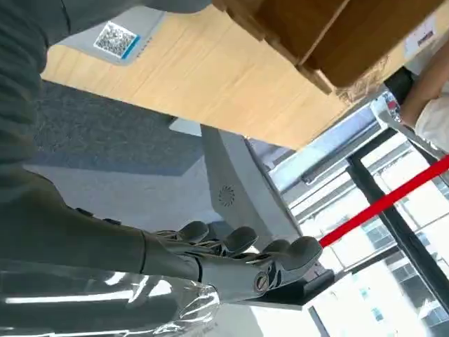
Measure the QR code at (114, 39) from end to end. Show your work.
Physical size ~ 2.3 cm
Edges: (101, 32), (131, 48)
Size in the image = sqrt((131 - 101)**2 + (48 - 32)**2) = 34 px
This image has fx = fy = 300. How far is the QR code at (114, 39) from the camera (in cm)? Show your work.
Depth = focal length * physical size / size in the image = 300 * 2.3 / 34 = 20.3 cm
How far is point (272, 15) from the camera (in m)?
0.183
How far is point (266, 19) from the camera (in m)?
0.186
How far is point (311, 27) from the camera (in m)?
0.166
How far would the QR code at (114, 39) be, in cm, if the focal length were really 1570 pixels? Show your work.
Depth = focal length * physical size / size in the image = 1570 * 2.3 / 34 = 106.2 cm
